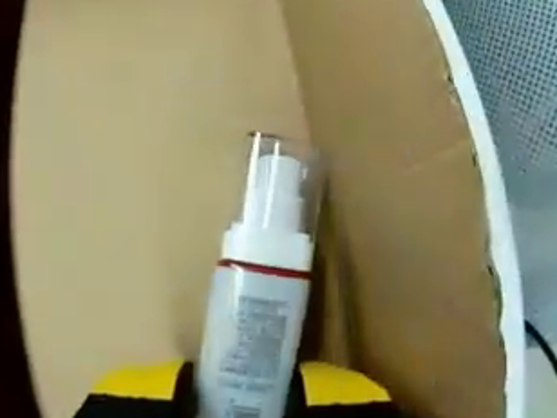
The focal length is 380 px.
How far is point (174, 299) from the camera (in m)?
0.131
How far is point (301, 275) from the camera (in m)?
0.098
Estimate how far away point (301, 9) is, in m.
0.129
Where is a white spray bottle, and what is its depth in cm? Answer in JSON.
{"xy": [254, 346], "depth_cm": 9.3}
